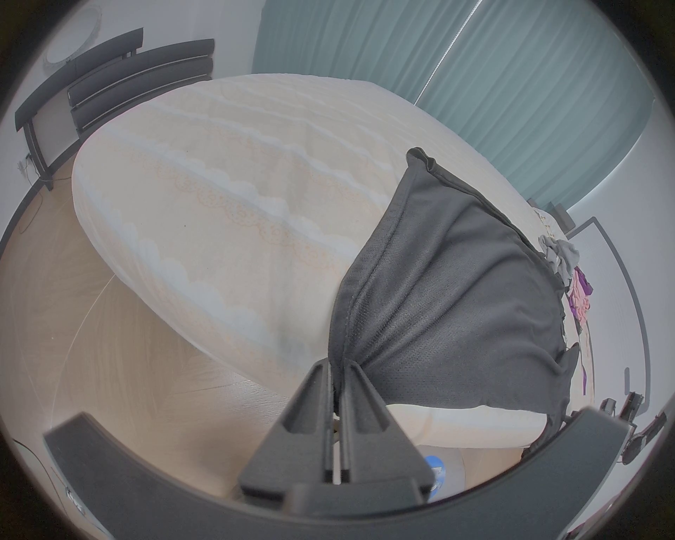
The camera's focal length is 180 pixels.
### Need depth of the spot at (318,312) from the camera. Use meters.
0.106 meters

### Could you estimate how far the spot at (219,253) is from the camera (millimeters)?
101 millimeters

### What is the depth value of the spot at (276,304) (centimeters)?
10.1 centimeters

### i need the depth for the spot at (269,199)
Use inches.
5.0 inches

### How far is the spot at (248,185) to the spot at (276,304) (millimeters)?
97 millimeters

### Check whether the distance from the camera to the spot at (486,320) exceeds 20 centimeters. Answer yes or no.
no

